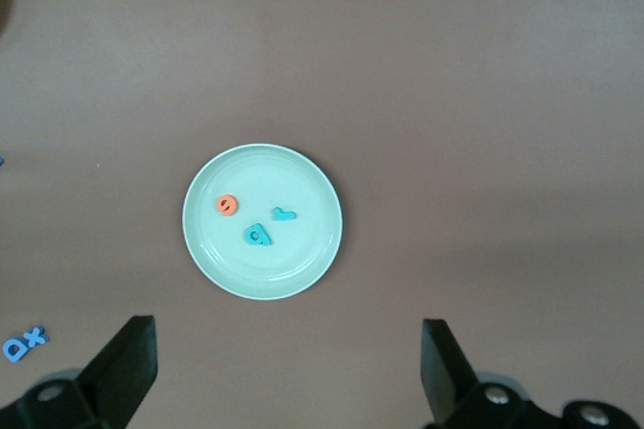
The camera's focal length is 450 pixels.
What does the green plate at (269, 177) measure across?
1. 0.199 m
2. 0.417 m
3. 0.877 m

1

